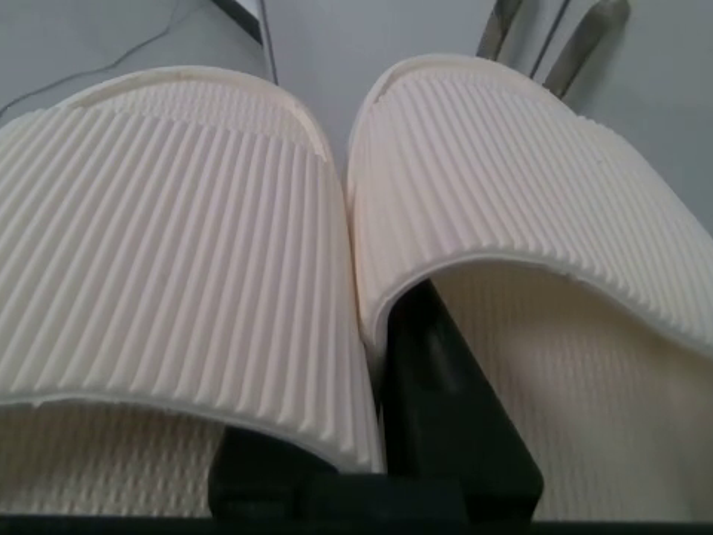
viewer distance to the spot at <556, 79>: 0.263 m
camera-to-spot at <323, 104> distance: 0.501 m
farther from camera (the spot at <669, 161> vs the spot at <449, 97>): The spot at <669, 161>
